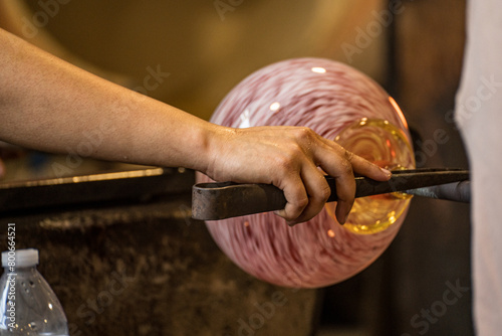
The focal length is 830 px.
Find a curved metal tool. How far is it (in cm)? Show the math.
Pixel: (274, 197)
Opposite edges: (192, 203), (467, 177)
Size in the image = √((467 − 192)² + (203 − 177)²) = 276 px
True size ≈ 23.2 cm
Depth = focal length × true size / size in the image = 830 × 23.2 / 276 = 69.8 cm
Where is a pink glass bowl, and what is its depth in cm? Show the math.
Pixel: (334, 121)
Opposite edges: (306, 286), (328, 60)
Size in the image = √((328 − 306)² + (286 − 60)²) = 227 px
True size ≈ 24.2 cm
Depth = focal length × true size / size in the image = 830 × 24.2 / 227 = 88.5 cm
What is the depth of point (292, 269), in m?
0.900
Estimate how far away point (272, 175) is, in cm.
72.2
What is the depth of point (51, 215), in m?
1.126
